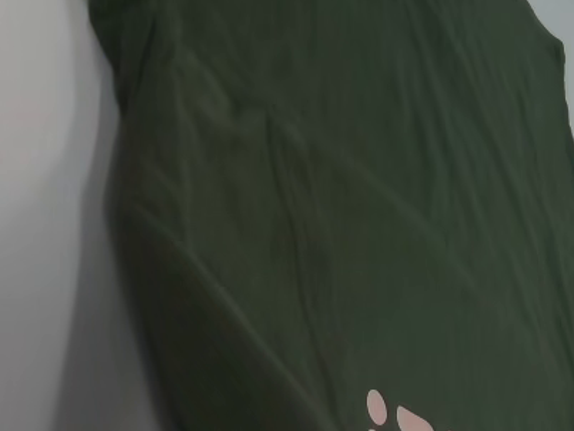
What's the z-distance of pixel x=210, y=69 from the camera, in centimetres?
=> The depth is 29.5 centimetres.
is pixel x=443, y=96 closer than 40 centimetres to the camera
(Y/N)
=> N
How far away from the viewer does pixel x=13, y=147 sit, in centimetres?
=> Looks like 22.2 centimetres.
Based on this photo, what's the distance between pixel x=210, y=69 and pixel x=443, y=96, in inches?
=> Just about 9.4 inches.
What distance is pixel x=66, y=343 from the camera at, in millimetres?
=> Maybe 214 millimetres.
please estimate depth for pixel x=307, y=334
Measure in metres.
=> It's roughly 0.302 metres from the lens.
